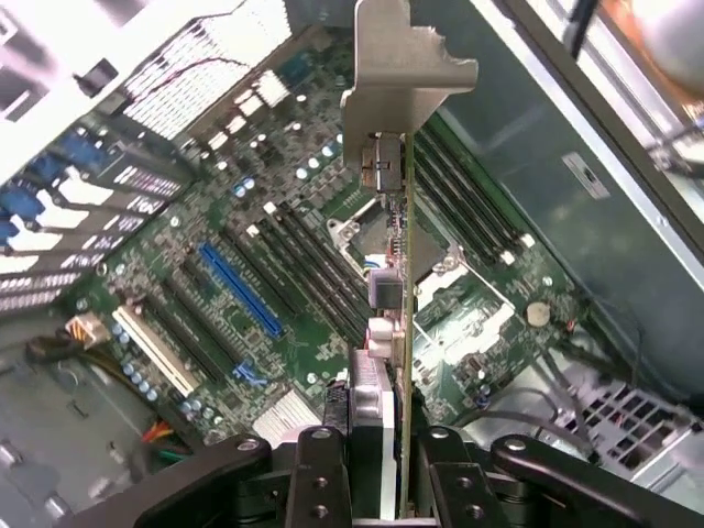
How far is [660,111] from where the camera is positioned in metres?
0.365

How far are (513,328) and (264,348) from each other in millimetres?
201

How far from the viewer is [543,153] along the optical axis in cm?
25.3

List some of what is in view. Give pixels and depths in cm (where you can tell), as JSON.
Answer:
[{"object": "motherboard", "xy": [330, 275], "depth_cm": 34.2}, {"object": "gpu", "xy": [398, 254]}]

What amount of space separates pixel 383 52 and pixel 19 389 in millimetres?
298

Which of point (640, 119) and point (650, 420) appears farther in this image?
point (640, 119)

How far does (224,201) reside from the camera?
1.121 feet

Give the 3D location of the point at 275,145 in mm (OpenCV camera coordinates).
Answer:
(-59, -97, 339)

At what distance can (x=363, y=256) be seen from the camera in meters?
0.343

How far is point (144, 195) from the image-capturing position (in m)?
0.295

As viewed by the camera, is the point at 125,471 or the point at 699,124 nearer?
the point at 125,471

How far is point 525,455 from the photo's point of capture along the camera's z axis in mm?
96

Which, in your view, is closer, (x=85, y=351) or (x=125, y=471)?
(x=125, y=471)

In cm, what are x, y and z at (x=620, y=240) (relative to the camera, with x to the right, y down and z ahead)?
(15.5, -1.6, 24.6)

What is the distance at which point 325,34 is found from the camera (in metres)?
0.314

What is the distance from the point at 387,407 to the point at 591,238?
8.85 inches

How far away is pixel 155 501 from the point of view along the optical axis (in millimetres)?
78

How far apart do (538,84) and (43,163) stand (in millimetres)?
245
